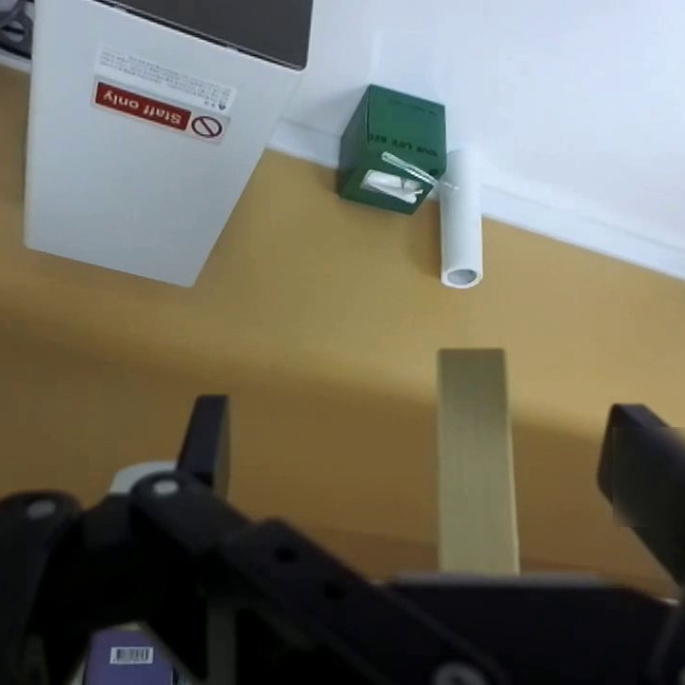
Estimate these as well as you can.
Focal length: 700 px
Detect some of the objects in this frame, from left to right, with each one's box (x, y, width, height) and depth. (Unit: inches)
1. white box: [25, 0, 286, 286], 20.7 in
2. green box: [337, 86, 109, 128], 38.1 in
3. white paper roll: [440, 149, 43, 140], 40.7 in

